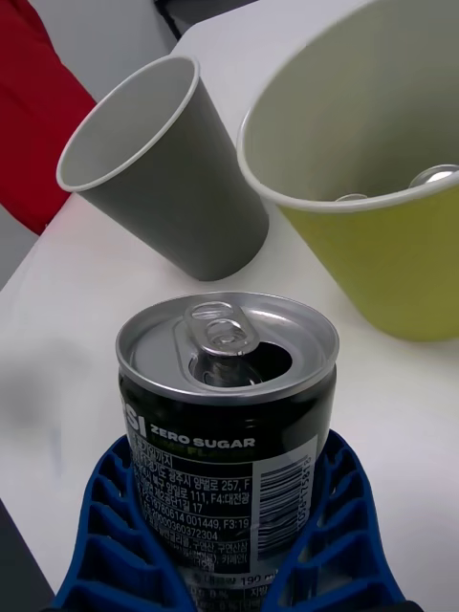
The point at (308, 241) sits 0.273m from the camera.
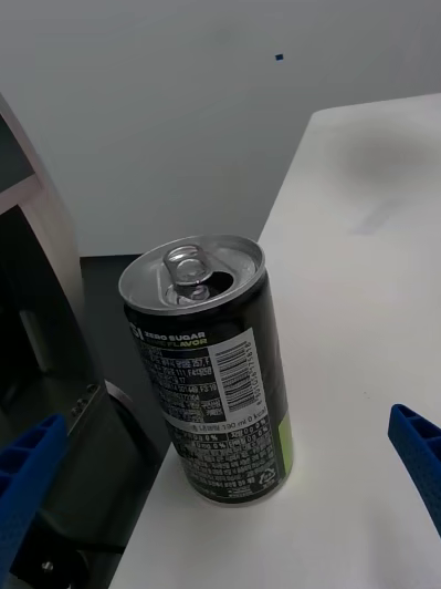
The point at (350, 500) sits 0.175m from the camera.
